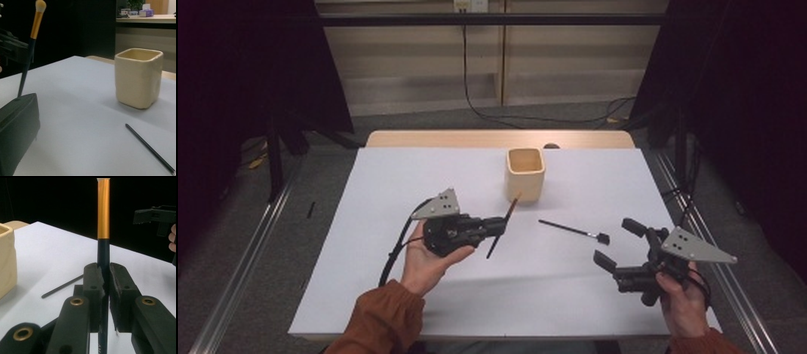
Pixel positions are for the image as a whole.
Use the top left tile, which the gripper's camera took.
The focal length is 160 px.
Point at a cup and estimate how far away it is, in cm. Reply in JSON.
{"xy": [138, 77], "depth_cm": 30.1}
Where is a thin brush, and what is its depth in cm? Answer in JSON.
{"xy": [149, 148], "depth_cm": 24.4}
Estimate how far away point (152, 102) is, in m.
0.345
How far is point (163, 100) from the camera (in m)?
0.363
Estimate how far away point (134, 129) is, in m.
0.288
